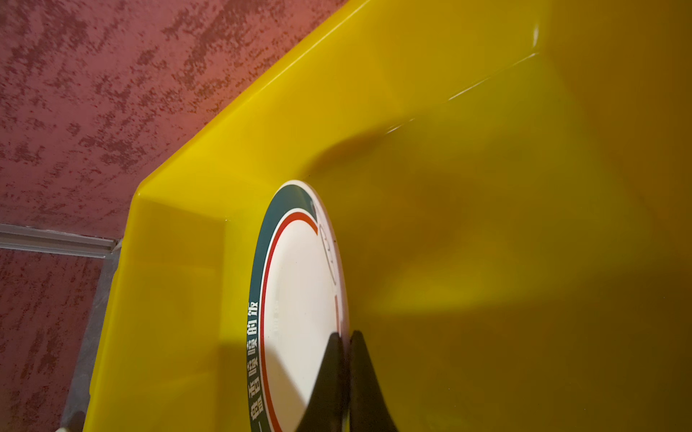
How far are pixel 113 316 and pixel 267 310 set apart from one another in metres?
0.13

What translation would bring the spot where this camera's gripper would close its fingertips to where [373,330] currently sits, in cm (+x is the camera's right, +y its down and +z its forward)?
(2.1, 2.4, 6.8)

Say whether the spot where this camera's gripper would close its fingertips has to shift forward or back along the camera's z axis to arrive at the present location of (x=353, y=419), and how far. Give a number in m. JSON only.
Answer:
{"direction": "back", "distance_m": 0.033}

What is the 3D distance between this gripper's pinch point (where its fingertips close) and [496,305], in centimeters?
9.2

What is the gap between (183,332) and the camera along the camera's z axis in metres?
0.23

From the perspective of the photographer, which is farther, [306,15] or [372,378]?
[306,15]

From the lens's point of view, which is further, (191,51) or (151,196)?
(151,196)

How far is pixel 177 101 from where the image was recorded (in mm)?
219

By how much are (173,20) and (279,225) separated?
146 mm

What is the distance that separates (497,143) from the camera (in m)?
0.15

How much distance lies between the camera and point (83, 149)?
27.1cm

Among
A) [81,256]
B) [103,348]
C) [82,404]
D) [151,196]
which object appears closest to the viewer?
[103,348]

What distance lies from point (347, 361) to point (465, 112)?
0.513ft

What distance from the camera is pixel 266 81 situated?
15.0 cm

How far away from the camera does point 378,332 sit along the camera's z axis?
16.1cm

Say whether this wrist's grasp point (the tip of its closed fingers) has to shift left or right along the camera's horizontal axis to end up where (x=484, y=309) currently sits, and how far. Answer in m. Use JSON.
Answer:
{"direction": "right", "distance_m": 0.079}

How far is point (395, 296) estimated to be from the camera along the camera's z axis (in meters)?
0.16

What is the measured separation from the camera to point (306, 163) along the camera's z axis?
0.694 feet

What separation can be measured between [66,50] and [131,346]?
215 mm

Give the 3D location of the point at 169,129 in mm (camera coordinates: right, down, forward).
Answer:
(-179, -80, 252)

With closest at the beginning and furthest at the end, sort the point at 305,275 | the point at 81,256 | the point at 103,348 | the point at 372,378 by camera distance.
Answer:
1. the point at 372,378
2. the point at 305,275
3. the point at 103,348
4. the point at 81,256

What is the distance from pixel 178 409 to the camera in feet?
0.69

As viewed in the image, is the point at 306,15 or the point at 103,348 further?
the point at 103,348

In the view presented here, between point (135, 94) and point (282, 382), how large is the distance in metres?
0.25

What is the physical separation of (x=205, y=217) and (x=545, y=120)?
0.30 metres

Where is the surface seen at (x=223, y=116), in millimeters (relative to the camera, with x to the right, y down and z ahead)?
(-83, -63, 171)

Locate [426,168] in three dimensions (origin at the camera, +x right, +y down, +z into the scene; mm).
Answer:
(59, -28, 168)
